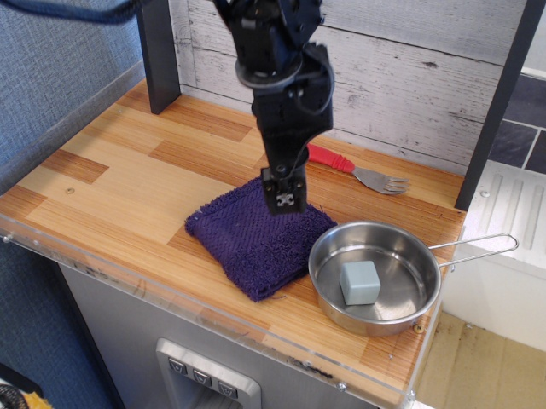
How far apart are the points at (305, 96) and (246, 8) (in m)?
0.06
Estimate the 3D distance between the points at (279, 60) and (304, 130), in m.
0.06
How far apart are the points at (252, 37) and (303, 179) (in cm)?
9.3
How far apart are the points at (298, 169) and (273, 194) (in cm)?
2.4
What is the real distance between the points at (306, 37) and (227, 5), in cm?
4.7
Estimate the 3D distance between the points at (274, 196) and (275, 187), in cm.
0.9
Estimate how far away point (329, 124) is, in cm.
32.9
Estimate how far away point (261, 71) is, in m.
0.30
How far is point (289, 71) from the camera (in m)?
0.29
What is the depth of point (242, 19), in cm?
27.3
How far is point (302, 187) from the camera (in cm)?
33.4
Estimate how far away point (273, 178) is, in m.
0.33
